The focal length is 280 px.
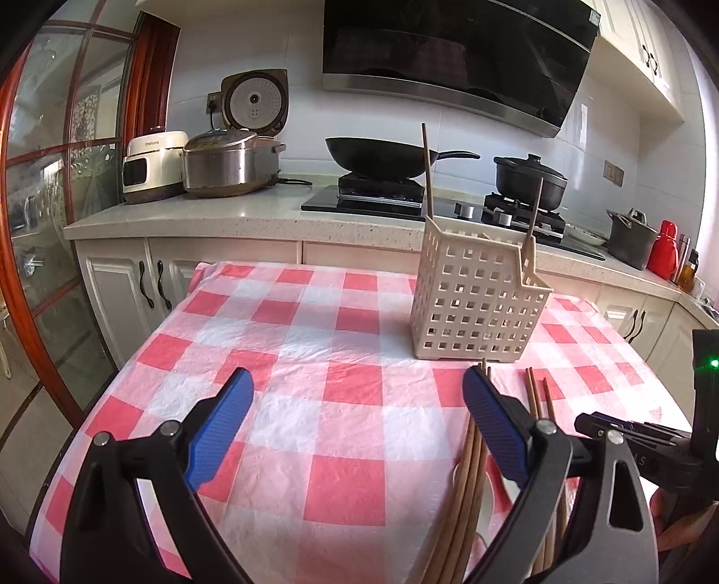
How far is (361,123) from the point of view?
0.882 meters

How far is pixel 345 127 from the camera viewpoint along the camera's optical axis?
89.1 centimetres

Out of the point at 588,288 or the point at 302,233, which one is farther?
the point at 588,288

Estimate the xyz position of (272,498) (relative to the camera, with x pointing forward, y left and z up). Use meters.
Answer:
(0.153, 0.061, -0.145)

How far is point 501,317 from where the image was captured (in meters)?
0.275

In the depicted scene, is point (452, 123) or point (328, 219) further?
point (452, 123)

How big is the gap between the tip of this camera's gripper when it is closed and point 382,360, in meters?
0.180

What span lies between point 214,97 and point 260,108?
0.900 ft

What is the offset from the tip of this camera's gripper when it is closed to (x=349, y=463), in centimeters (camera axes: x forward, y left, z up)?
(5.8, 0.7, -9.7)

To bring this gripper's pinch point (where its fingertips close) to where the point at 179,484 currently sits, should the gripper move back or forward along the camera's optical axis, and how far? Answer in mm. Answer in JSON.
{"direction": "back", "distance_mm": 86}

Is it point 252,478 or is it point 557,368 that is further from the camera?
point 557,368

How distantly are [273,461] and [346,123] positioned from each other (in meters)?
1.038

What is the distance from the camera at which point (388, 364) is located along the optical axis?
0.299 metres

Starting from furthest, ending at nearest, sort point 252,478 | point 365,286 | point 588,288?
point 588,288
point 365,286
point 252,478

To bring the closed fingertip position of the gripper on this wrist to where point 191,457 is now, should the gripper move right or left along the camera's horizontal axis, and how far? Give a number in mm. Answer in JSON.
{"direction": "left", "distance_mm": 47}

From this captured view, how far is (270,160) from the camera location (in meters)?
0.740

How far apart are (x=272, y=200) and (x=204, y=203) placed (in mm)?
181

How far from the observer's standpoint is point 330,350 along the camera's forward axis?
311 mm

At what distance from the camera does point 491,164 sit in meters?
0.929

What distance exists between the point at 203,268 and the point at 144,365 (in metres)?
0.296

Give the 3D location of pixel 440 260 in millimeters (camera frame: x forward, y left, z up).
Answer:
(249, -76, 33)

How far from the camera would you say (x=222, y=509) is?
5.31 inches

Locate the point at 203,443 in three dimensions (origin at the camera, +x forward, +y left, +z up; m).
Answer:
(0.066, 0.047, -0.045)

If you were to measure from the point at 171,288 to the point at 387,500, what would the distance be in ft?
2.070

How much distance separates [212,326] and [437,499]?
31.7 centimetres

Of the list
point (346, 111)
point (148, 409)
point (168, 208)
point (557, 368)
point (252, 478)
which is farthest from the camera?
point (346, 111)

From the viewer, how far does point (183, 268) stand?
0.532m
